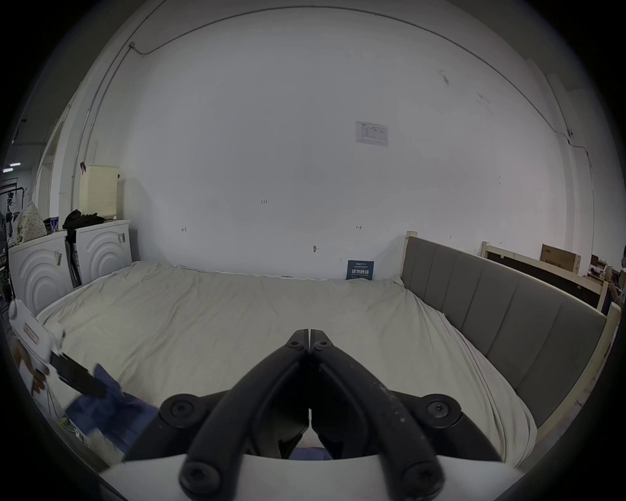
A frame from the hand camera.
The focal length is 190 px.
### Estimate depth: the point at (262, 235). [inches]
The camera is 46 inches from the point at (262, 235).

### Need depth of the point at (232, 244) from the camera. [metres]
Somewhere near 1.18 metres.

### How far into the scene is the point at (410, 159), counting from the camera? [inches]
Roughly 42 inches from the viewpoint.

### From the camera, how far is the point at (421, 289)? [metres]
The depth is 0.82 metres.

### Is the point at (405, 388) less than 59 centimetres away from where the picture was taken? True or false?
true

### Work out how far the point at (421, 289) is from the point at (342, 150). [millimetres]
I'd say 939 millimetres.

